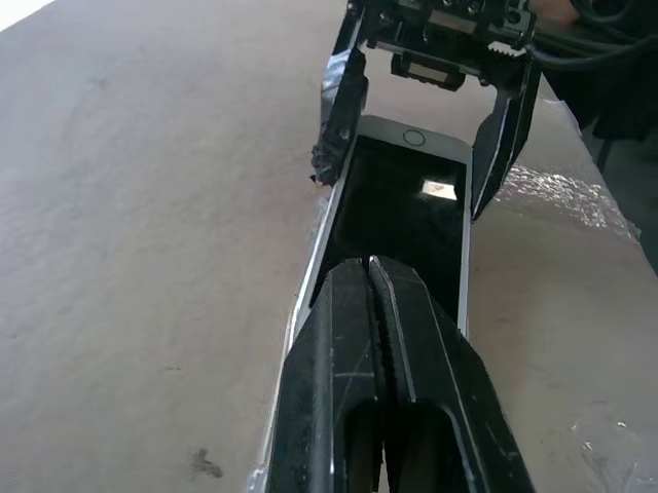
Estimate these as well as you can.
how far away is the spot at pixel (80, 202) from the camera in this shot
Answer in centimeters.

I'd estimate 15.9 centimeters.

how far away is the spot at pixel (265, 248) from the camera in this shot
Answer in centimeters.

I'd estimate 16.1 centimeters.

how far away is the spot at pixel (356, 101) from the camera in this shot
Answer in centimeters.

I'd estimate 16.8 centimeters.

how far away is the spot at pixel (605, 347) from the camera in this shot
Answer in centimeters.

I'd estimate 15.8 centimeters.

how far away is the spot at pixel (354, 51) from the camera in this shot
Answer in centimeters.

I'd estimate 16.9 centimeters.

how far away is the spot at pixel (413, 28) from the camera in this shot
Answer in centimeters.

I'd estimate 17.7 centimeters.

